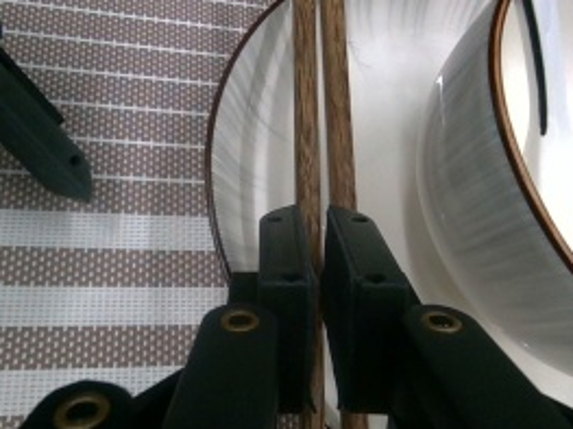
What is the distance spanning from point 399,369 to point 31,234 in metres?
0.111

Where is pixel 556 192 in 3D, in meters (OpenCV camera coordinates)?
(0.079, -0.006, 0.143)

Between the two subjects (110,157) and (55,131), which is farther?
(110,157)

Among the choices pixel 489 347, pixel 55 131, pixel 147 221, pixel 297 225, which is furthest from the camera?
pixel 147 221

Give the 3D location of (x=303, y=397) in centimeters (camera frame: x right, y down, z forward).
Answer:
(0.3, 3.0, 7.7)

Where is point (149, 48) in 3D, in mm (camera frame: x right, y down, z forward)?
(-48, -58, 165)

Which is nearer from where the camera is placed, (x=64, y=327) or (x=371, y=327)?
(x=371, y=327)

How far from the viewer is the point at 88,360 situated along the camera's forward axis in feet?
0.412

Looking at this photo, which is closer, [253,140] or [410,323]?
[410,323]

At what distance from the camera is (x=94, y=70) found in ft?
0.512

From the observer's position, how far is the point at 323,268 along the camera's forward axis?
0.096 m

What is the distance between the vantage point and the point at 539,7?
106mm

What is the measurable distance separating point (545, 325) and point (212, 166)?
83 mm

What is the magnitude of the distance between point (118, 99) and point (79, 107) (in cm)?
1.3

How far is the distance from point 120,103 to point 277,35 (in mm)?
56

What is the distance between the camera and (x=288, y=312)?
0.073m

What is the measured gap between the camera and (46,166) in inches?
4.81

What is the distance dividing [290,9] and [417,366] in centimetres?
12.0

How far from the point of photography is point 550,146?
0.125 m

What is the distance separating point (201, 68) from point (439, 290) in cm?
11.0

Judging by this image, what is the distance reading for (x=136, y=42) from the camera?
0.164 m

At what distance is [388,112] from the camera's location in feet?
0.566

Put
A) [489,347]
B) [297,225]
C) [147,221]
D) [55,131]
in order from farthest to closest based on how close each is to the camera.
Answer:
1. [147,221]
2. [55,131]
3. [297,225]
4. [489,347]
